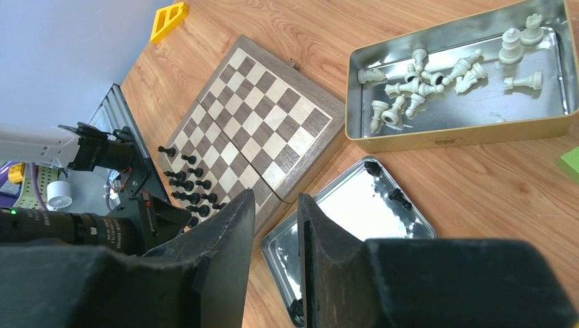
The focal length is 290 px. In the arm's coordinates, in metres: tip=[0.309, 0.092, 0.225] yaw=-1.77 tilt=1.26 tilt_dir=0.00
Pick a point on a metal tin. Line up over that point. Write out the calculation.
Metal tin: at (491, 105)
Going straight down, the gripper lands at: (383, 232)
Offset right in the image ≈ 0.120 m
Offset up in the image ≈ 0.116 m
Image right, in the arm's axes = (cos(yaw), sin(yaw)) = (cos(-1.77), sin(-1.77)) = (-0.198, -0.980)
Image up, in the arm's axes = (-sin(yaw), cos(yaw)) = (0.980, -0.198)
Move = offset right × image right + offset up × image up = 0.120 × (-0.198, -0.980) + 0.116 × (0.980, -0.198) = (0.090, -0.141) m
Goal = tip + move = (0.309, 0.092) + (0.090, -0.141) = (0.399, -0.049) m
Length of the move = √(0.090² + (-0.141)²) = 0.167 m
Lined up already (within 0.02 m)? 0.167 ≥ 0.02, so no
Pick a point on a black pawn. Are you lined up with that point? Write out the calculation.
Black pawn: at (169, 150)
Going straight down, the gripper lands at: (383, 232)
Offset right in the image ≈ -0.364 m
Offset up in the image ≈ 0.163 m
Image right, in the arm's axes = (cos(yaw), sin(yaw)) = (cos(-1.77), sin(-1.77)) = (-0.198, -0.980)
Image up, in the arm's axes = (-sin(yaw), cos(yaw)) = (0.980, -0.198)
Move = offset right × image right + offset up × image up = -0.364 × (-0.198, -0.980) + 0.163 × (0.980, -0.198) = (0.232, 0.324) m
Goal = tip + move = (0.309, 0.092) + (0.232, 0.324) = (0.541, 0.416) m
Length of the move = √(0.232² + 0.324²) = 0.398 m
Lined up (within 0.02 m)? 0.398 ≥ 0.02, so no
